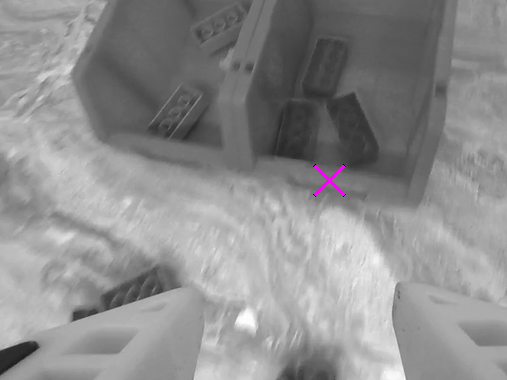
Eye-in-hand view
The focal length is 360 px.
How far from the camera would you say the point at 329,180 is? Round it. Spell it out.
Twenty-nine centimetres
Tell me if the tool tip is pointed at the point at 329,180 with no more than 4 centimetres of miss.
No
